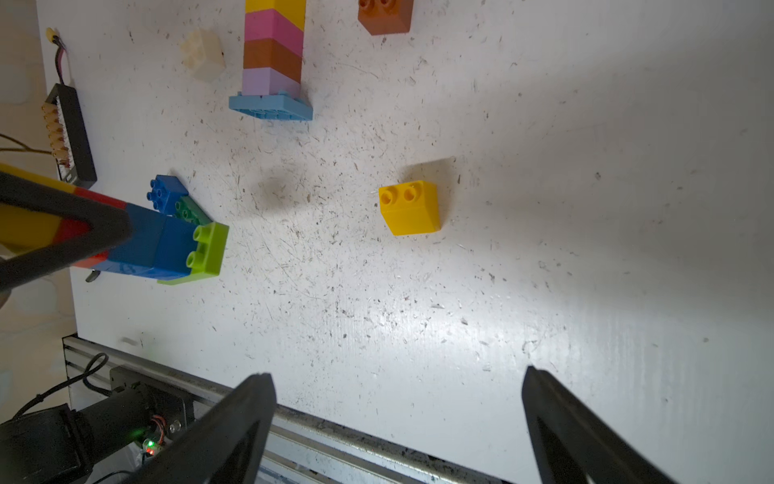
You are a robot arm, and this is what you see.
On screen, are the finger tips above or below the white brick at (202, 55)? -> below
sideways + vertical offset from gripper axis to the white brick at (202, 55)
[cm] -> left: 18.9 centimeters, up: 11.7 centimeters
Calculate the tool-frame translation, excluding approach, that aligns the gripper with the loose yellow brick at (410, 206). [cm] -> right: 1.0 centimeters, up: 2.7 centimeters
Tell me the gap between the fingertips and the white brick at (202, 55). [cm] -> 33.2 centimeters
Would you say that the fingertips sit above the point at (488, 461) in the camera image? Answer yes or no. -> yes
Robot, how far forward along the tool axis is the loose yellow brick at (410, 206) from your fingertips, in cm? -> 9.9 centimeters
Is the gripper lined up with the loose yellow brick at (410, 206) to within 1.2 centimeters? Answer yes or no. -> no
